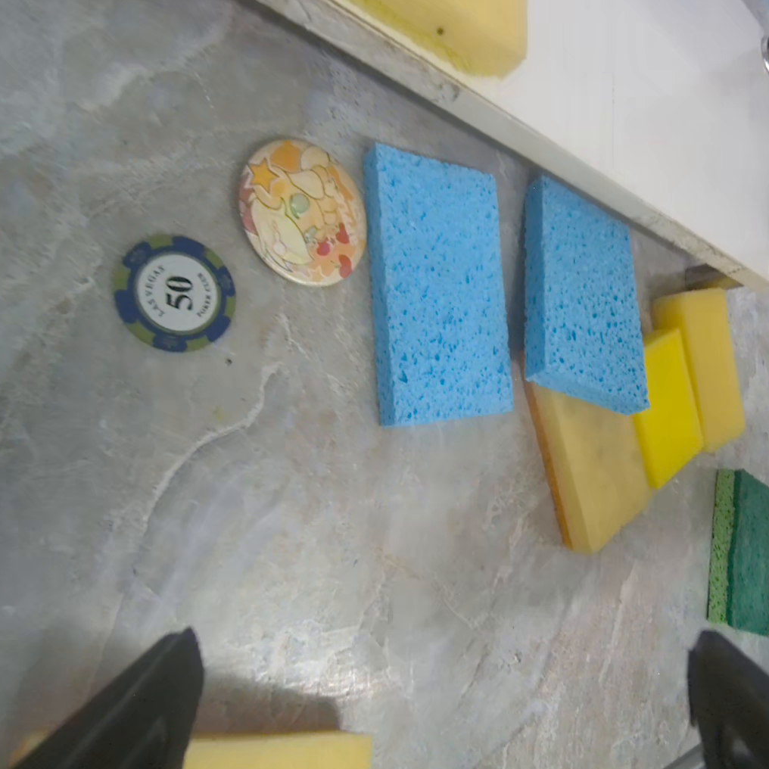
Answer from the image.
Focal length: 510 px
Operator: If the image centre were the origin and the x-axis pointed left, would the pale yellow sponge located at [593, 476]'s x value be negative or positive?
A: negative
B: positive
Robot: A
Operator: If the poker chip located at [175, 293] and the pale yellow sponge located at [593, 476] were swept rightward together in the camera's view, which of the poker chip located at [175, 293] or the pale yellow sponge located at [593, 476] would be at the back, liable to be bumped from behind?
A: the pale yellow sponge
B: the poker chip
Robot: B
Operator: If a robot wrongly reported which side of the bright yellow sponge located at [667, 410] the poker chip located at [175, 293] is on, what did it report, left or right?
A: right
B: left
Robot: A
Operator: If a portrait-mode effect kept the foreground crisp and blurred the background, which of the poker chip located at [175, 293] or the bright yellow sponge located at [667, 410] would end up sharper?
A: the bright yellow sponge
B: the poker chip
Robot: B
